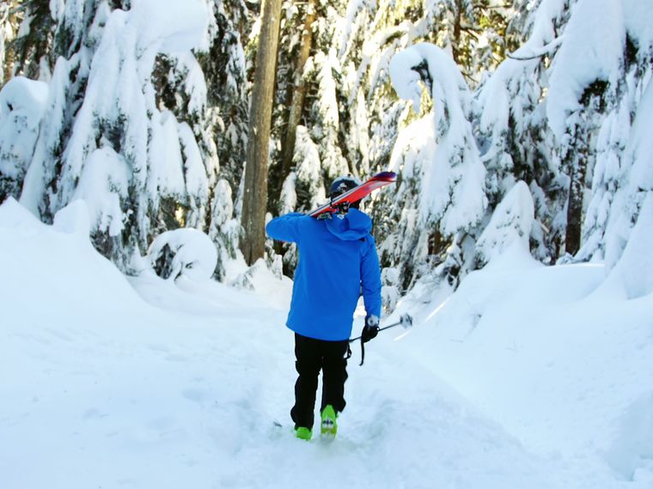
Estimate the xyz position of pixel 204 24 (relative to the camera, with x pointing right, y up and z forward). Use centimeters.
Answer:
(-171, 309, 904)

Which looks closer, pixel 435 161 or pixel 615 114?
pixel 615 114

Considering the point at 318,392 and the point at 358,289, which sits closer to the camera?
the point at 358,289

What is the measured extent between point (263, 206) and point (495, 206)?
5.95 metres

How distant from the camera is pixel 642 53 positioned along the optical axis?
18.4 ft

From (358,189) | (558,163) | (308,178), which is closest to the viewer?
(358,189)

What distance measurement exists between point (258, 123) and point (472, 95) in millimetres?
4888

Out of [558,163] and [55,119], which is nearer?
[55,119]

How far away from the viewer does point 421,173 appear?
37.9ft

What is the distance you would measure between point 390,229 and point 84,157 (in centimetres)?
1064

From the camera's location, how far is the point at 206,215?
17.4m

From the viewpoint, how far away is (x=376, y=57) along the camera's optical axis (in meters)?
15.2

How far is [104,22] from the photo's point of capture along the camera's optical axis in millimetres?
8973

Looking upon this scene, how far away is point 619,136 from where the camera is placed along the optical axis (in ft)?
25.5

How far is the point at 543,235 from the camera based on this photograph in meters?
10.8

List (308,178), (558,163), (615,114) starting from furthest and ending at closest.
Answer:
(308,178) > (558,163) > (615,114)

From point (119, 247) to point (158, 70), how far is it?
3967 millimetres

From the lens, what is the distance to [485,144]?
11.5 m

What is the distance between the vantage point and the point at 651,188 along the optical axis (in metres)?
5.23

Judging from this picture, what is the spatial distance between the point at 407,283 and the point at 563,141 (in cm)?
578

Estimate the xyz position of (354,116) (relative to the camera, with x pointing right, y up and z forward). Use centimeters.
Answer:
(87, 403, 2045)

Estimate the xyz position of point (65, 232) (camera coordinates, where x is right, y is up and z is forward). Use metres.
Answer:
(-3.11, 0.14, 7.62)

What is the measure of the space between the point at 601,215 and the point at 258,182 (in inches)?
321
